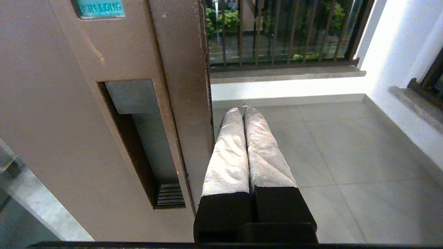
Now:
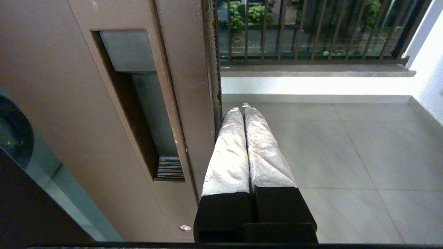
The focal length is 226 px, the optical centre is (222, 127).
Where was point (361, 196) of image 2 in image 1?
[323, 193]
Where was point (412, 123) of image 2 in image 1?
[367, 119]
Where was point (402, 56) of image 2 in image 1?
[353, 58]
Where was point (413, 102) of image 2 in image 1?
[367, 99]
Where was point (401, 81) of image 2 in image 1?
[355, 80]
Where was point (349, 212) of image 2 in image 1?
[313, 209]
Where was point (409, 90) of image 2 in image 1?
[363, 89]
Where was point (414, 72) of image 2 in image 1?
[365, 72]
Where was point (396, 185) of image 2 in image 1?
[355, 179]
